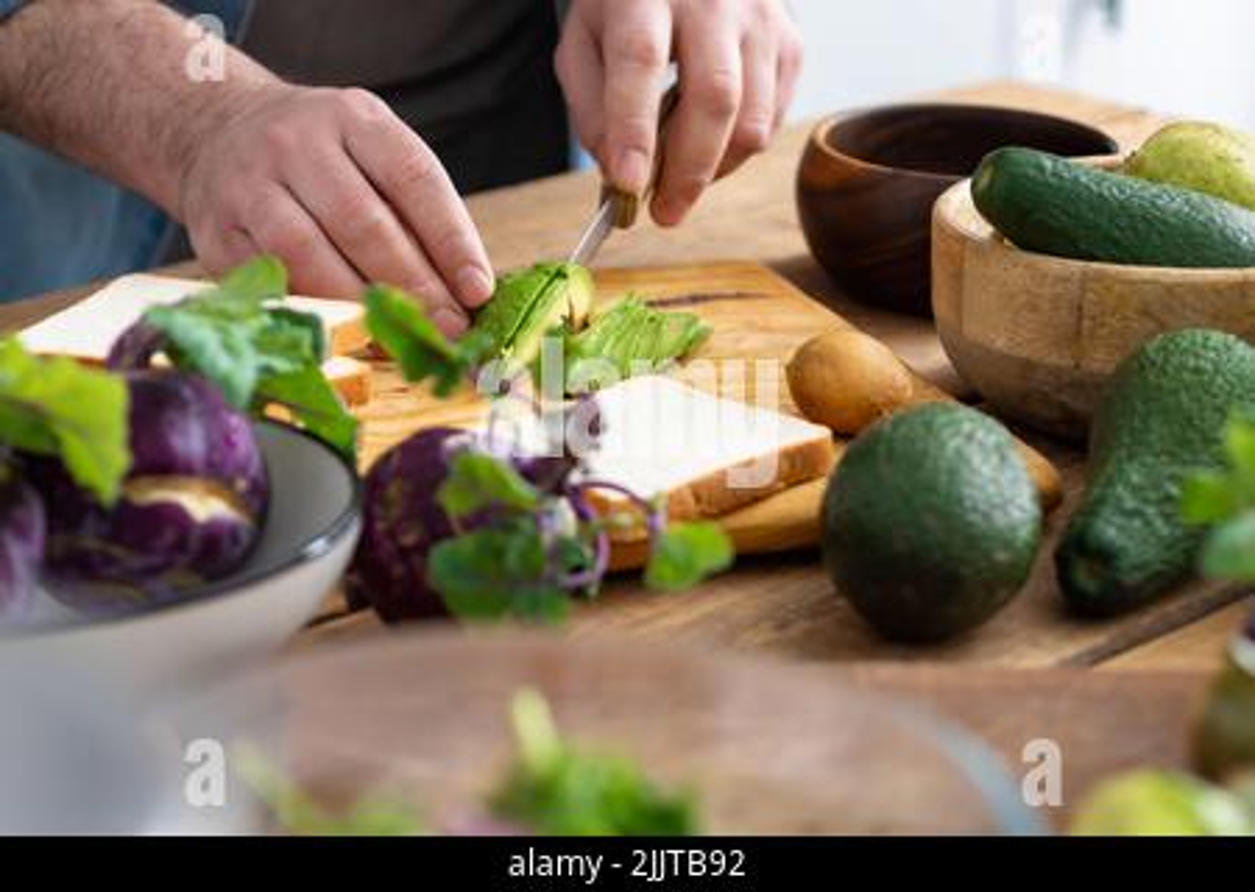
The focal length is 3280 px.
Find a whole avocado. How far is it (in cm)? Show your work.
Position in the image: (930, 522)
Endpoints: (899, 639), (963, 408)
Span in the image = √((963 − 899)² + (639 − 408)²) = 240 px
Actual span ≈ 7.8 cm
Depth = focal length × actual span ÷ span in the image = 3280 × 7.8 ÷ 240 = 106.6 cm
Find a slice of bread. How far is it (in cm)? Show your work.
Position in the image: (154, 291)
Endpoints: (20, 333), (366, 344)
Span in the image = √((366 − 20)² + (344 − 333)²) = 346 px
Actual span ≈ 14.1 cm
Depth = focal length × actual span ÷ span in the image = 3280 × 14.1 ÷ 346 = 133.7 cm
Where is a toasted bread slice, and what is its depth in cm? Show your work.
Position in the image: (693, 452)
Endpoints: (522, 439), (835, 455)
Span in the image = √((835 − 522)² + (455 − 439)²) = 313 px
Actual span ≈ 11.4 cm
Depth = focal length × actual span ÷ span in the image = 3280 × 11.4 ÷ 313 = 119.5 cm
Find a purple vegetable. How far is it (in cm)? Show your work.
Position in the image: (160, 503)
Endpoints: (68, 603), (238, 413)
Span in the image = √((238 − 68)² + (603 − 413)²) = 255 px
Actual span ≈ 7.5 cm
Depth = focal length × actual span ÷ span in the image = 3280 × 7.5 ÷ 255 = 96.5 cm
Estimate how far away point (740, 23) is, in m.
1.545
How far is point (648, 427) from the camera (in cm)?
121.6
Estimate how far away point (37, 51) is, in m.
1.561
